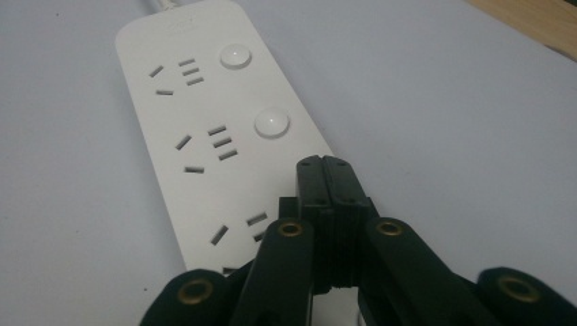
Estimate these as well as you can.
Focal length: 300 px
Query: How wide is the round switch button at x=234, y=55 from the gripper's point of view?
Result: 0.5 inches
